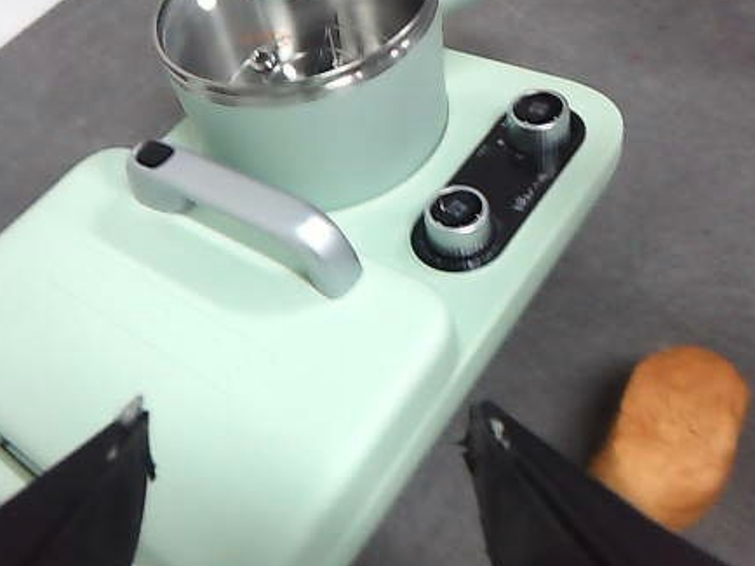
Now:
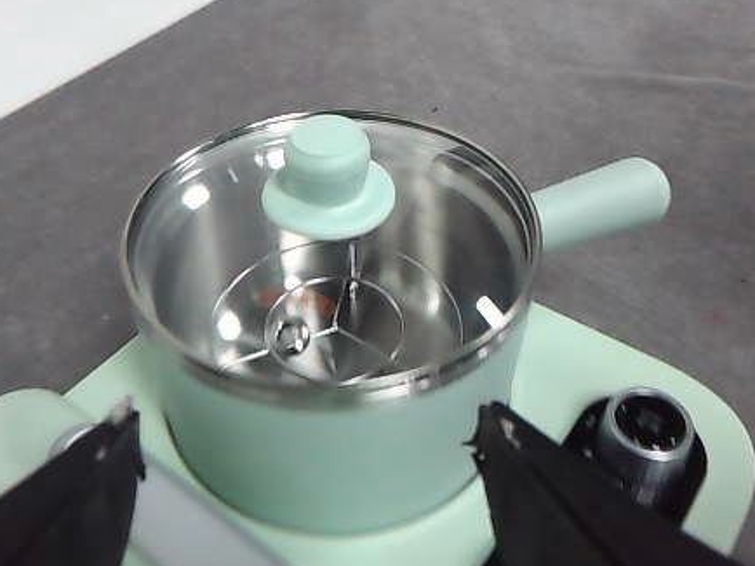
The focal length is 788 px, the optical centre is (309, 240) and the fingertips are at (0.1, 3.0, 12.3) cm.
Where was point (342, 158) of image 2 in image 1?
out of view
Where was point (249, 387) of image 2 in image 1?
[249, 97]
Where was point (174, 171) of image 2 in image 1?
out of view
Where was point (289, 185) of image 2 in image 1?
out of view
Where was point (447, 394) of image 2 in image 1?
[376, 85]
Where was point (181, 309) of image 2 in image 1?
[206, 77]
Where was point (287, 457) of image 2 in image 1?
[285, 150]
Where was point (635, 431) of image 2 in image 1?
[528, 116]
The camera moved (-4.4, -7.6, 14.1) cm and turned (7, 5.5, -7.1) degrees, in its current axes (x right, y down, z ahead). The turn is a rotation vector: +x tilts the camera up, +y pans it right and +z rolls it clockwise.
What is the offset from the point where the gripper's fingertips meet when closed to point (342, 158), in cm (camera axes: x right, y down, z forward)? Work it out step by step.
In image 1: out of view, so can't triangulate
Depth: about 27.3 cm
Right of the camera = (x - centre x) * depth / focal length = (342 - 309) * 27.3 / 788 = 1.1 cm
Down from the camera = (y - centre y) * depth / focal length = (158 - 240) * 27.3 / 788 = -2.8 cm
Offset = (right, down, depth) - fingertips = (1.1, -2.8, 27.3) - (0.1, 3.0, 12.3) = (1.0, -5.8, 15.0) cm
If I closed now, would that point be between the fingertips? no
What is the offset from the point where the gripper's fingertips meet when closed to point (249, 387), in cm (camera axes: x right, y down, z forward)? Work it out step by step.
In image 1: (249, 97)
Lens distortion: small
With the camera's turn undone = (249, 97) rotated by (-7, -5.5, 7.1) degrees = (186, 183)
Disparity in y = 183 - 387 = -204 px
Pixels from centre = 183 - 240 = -57 px
Depth = (focal length * move down - pixels from centre * move ahead) / disparity = (788 * (-7.6) - (-57) * 14.1) / (-204) = (-5988.8 - (-803.7)) / (-204) = -5185.1 / (-204) = 25.4 cm
Right of the camera = (x - centre x) * depth / focal length = (249 - 309) * 25.4 / 788 = -1.9 cm
Down from the camera = (y - centre y) * depth / focal length = (387 - 240) * 25.4 / 788 = 4.7 cm
Offset = (right, down, depth) - fingertips = (-1.9, 4.7, 25.4) - (0.1, 3.0, 12.3) = (-2.0, 1.7, 13.1) cm
If I closed now, would that point be between the fingertips? no
